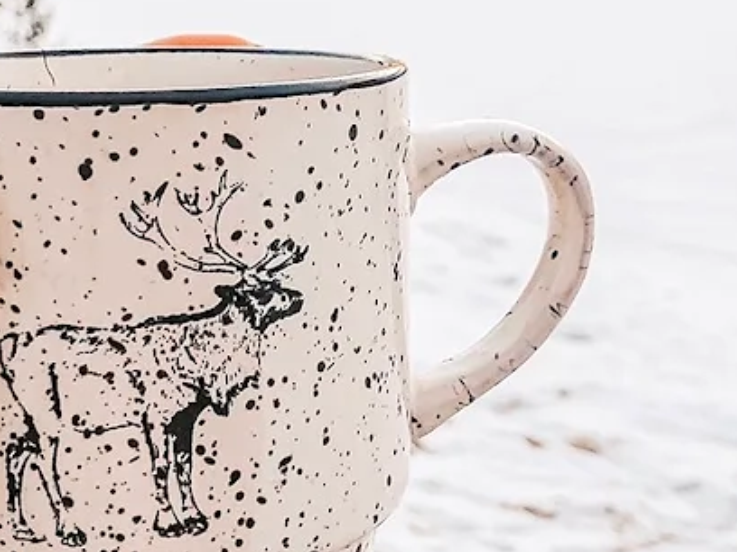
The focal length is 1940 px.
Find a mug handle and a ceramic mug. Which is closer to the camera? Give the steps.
Mug handle: pixel (537, 291), depth ≈ 37.9 cm
Ceramic mug: pixel (183, 361), depth ≈ 30.4 cm
Depths: 30.4 < 37.9
Closer to the camera: ceramic mug
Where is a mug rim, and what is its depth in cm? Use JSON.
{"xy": [150, 92], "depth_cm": 30.3}
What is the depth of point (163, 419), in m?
0.30
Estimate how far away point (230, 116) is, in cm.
30.5
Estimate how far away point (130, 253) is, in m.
0.30
